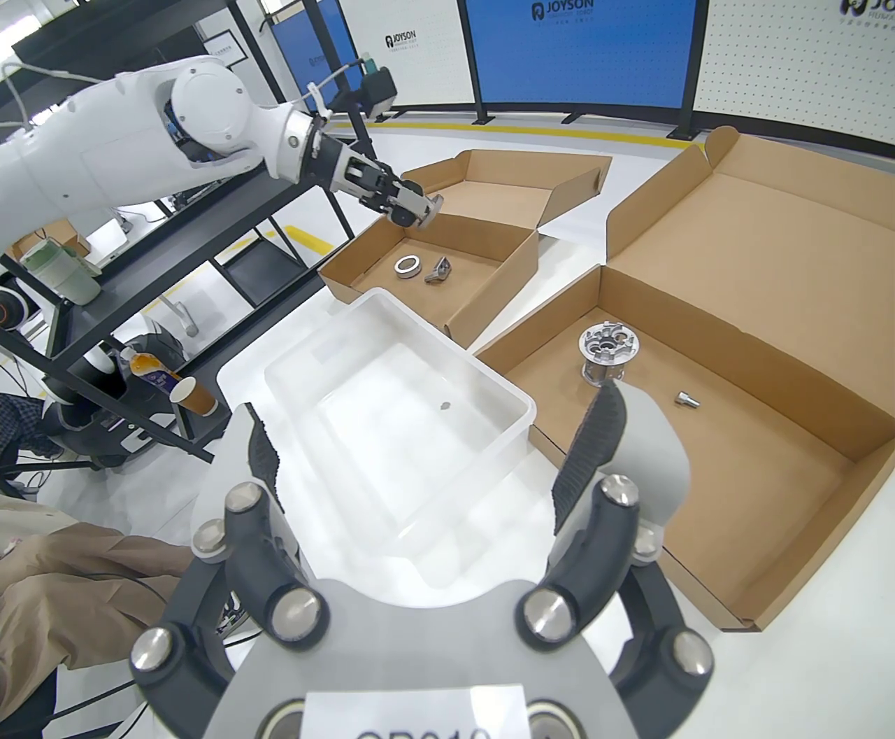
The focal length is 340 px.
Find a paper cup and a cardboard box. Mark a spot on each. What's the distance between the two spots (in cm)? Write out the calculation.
Paper cup: pixel (187, 393), depth ≈ 83.7 cm
Cardboard box: pixel (750, 270), depth ≈ 33.3 cm
Difference in the image plane ≈ 98.3 cm
Depth difference = 83.7 − 33.3 = 50.4 cm
Distance = √(difference in the image plane² + depth difference²) = √(98.3² + 50.4²) = 110.5 cm
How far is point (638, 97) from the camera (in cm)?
158.9
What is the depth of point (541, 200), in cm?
57.1
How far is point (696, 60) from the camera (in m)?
1.321
